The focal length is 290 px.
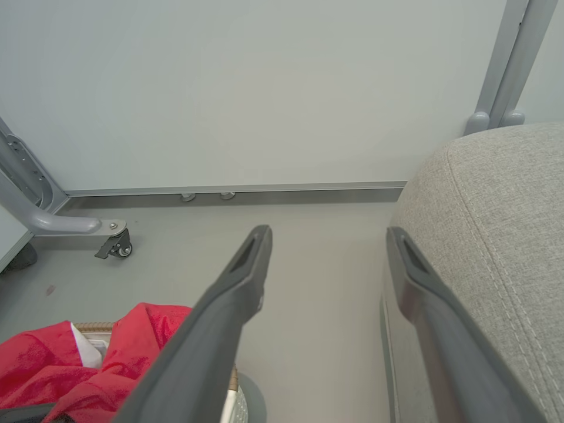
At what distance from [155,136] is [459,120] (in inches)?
23.68

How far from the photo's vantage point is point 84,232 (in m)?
0.652

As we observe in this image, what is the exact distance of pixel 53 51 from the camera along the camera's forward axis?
525 mm

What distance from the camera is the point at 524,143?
8.80 inches

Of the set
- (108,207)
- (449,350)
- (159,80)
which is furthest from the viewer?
(108,207)

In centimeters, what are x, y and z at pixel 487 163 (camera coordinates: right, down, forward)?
(17.6, -4.2, 22.6)

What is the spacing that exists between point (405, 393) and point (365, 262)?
32.8 centimetres

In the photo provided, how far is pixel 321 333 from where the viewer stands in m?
0.479

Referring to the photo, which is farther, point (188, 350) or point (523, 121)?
point (523, 121)

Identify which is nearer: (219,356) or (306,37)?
(219,356)

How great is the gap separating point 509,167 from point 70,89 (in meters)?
0.706

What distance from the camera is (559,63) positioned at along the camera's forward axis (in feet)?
1.334

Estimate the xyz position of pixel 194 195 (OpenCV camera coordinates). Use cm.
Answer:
(-22.9, -4.3, 80.4)

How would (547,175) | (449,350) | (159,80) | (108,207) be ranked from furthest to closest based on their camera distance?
(108,207) → (159,80) → (547,175) → (449,350)

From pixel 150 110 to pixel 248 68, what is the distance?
21.8cm

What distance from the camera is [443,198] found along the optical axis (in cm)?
23.5

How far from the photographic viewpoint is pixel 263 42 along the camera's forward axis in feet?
1.534

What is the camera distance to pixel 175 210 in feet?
2.549

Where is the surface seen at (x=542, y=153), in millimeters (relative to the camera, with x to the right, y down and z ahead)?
(213, -48, 207)

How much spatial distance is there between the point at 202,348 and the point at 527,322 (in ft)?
0.563

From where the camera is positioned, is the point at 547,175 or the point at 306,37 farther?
the point at 306,37

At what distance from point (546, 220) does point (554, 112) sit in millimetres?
479

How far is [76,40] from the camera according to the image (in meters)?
0.507
